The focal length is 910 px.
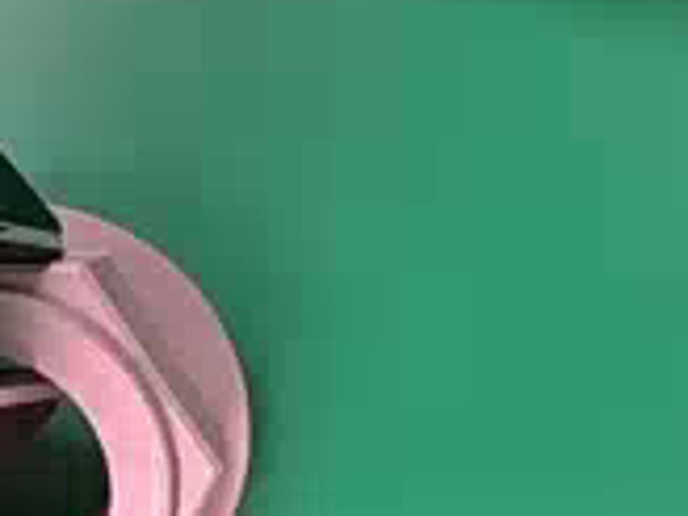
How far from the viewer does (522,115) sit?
0.260m

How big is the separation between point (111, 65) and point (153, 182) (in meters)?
0.030

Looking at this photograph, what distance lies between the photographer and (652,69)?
275 mm

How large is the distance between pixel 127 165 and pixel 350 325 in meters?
0.068

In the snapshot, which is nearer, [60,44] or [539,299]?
[60,44]

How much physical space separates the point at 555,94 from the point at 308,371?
0.109 meters

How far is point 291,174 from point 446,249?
4.7cm

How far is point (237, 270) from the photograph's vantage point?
0.233 metres

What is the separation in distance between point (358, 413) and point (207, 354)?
0.056 m

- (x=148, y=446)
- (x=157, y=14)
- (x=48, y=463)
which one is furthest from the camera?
(x=157, y=14)

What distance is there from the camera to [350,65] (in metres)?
0.246

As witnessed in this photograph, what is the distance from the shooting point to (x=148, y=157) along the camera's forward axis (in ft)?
0.751

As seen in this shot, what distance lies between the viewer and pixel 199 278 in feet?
0.753

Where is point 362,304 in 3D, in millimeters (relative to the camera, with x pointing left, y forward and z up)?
(-5, 242, -12)

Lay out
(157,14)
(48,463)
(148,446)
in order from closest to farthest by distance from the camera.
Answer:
(148,446), (48,463), (157,14)

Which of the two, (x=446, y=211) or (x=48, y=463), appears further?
(x=446, y=211)

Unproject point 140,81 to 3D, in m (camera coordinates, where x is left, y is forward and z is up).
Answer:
(0.049, 0.230, 0.043)

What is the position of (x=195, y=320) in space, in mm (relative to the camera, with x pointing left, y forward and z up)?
(32, 202, -14)

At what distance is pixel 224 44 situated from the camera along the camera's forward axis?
237mm

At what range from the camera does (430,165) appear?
0.250 metres

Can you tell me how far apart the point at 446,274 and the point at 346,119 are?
1.97 inches

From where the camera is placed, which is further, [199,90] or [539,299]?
[539,299]

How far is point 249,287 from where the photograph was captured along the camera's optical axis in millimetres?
233
